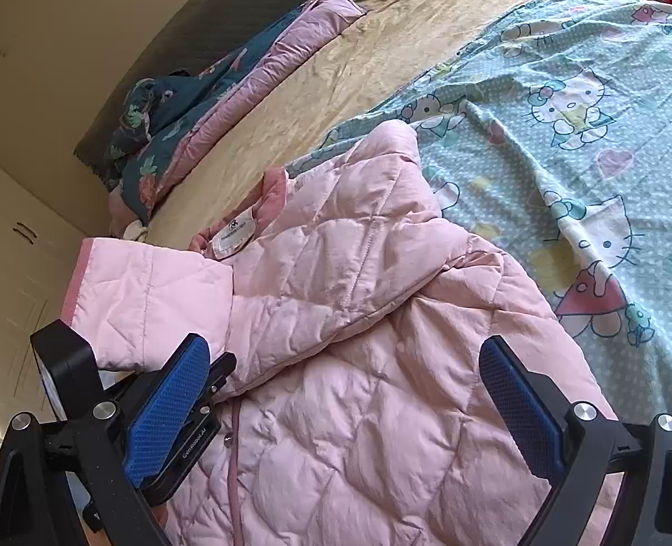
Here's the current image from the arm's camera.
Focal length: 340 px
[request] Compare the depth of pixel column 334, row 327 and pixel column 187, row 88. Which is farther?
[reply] Of pixel column 334, row 327 and pixel column 187, row 88, the one sitting further away is pixel column 187, row 88.
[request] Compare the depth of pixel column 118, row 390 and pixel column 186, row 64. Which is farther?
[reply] Of pixel column 118, row 390 and pixel column 186, row 64, the one sitting further away is pixel column 186, row 64.
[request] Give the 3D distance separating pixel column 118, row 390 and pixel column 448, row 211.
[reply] The direct distance between pixel column 118, row 390 and pixel column 448, row 211 works out to 33.0 cm.
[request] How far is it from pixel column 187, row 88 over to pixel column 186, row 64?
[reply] Measured in 3D, the distance from pixel column 187, row 88 to pixel column 186, row 64 is 51.5 cm.
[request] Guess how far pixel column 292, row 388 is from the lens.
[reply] The camera sees pixel column 292, row 388 at a depth of 26.4 cm.
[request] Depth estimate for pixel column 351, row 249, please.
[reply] From where the picture was taken, pixel column 351, row 249 is about 26.3 cm away.
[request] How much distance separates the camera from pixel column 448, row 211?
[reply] Measured from the camera, pixel column 448, row 211 is 28.5 cm away.
